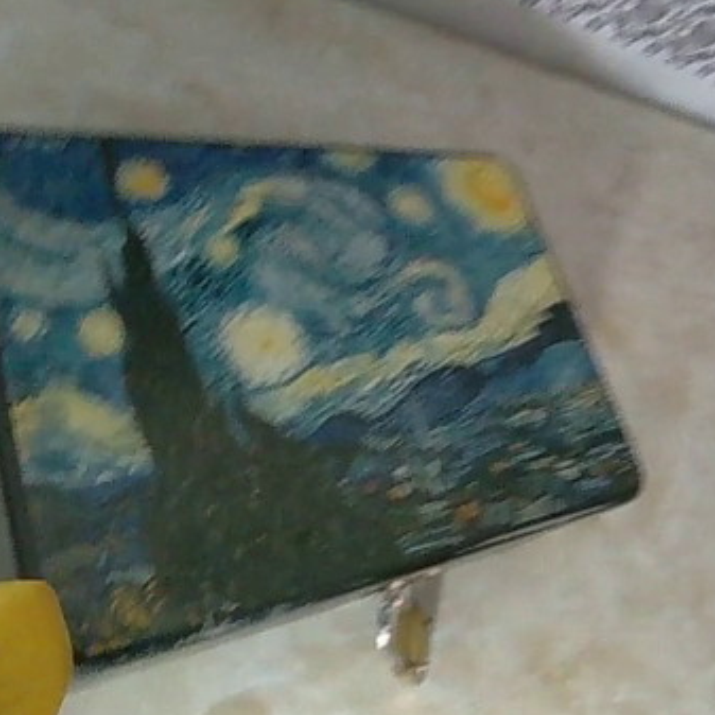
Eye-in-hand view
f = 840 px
Question: Looking at the gripper, is the dark starry-painted box at (291, 376) off to its left or its right?
Answer: Left.

Question: What's the remaining forward stroke to the dark starry-painted box at (291, 376)?
Answer: 18.7 cm.

